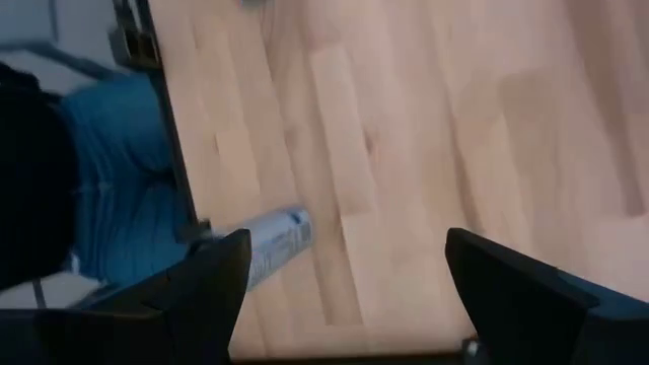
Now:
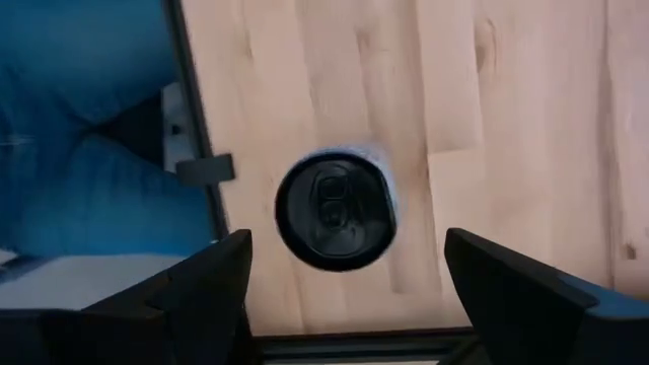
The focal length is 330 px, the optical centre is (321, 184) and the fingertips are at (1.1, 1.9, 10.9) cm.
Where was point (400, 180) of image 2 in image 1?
[322, 237]
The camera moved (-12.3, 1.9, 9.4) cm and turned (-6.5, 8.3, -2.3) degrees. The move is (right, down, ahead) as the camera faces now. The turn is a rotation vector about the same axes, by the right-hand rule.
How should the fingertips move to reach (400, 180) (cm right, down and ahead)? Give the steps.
In image 1: (322, 237)
Lens distortion: small
Corrected for the turn = (322, 237) rotated by (6.5, -8.3, 2.3) degrees = (273, 198)
Shift in x = 273 - 400 = -127 px
Pixels from centre = 273 - 321 = -48 px
Depth = (focal length × move right - pixels from centre × move ahead) / shift = (330 × (-12.3) - (-48) × 9.4) / (-127) = (-4059 - (-451.2)) / (-127) = -3607.8 / (-127) = 28.4 cm
Right of the camera = (x - centre x) × depth / focal length = (400 - 321) × 28.4 / 330 = 6.8 cm
Down from the camera = (y - centre y) × depth / focal length = (180 - 184) × 28.4 / 330 = -0.3 cm
From the fingertips = (right, down, depth) - fingertips = (6.8, -0.3, 28.4) - (1.1, 1.9, 10.9) = (5.7, -2.2, 17.5) cm
Would the fingertips close on that exact spot? no
